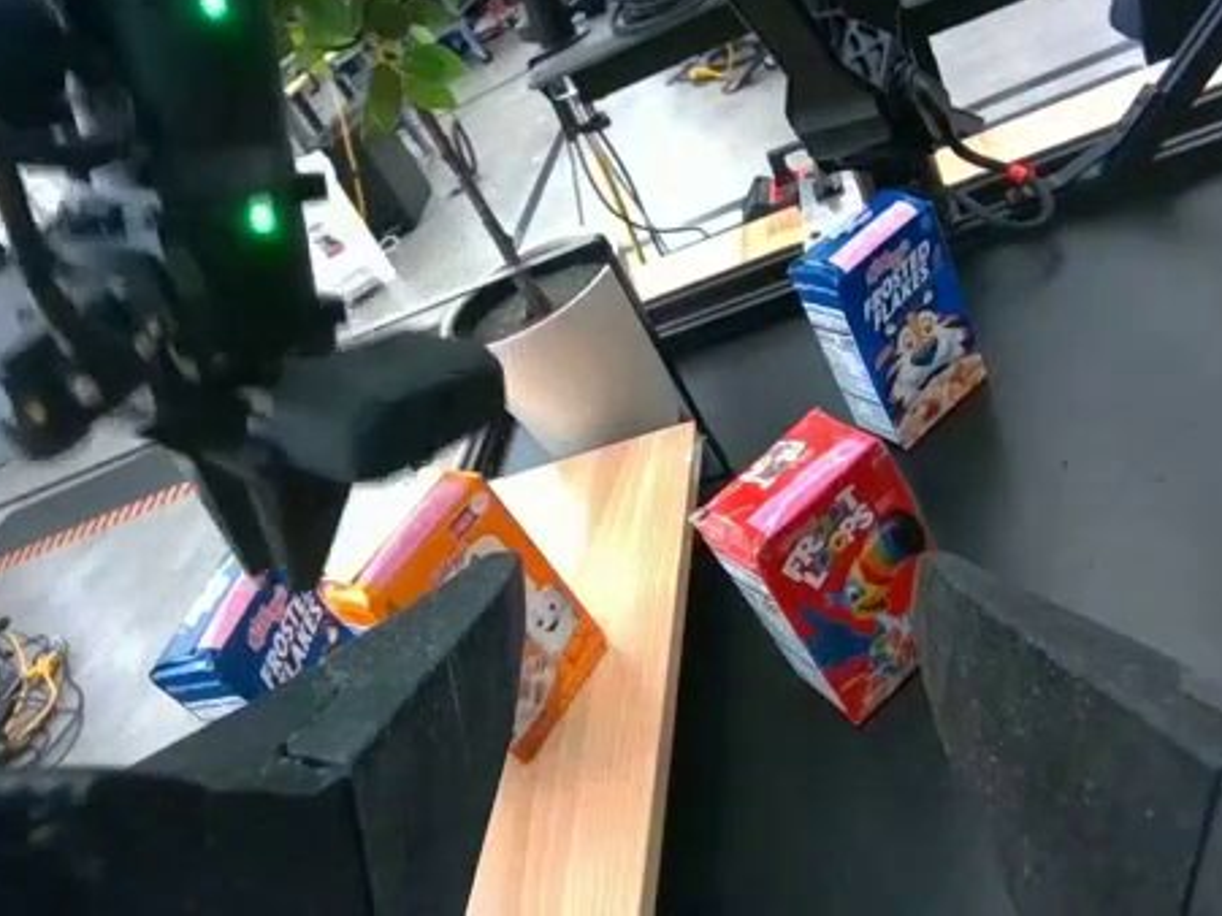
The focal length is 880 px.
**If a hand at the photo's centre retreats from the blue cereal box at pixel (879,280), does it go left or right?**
Left.

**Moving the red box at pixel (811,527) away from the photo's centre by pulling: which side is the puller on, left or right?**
Right.

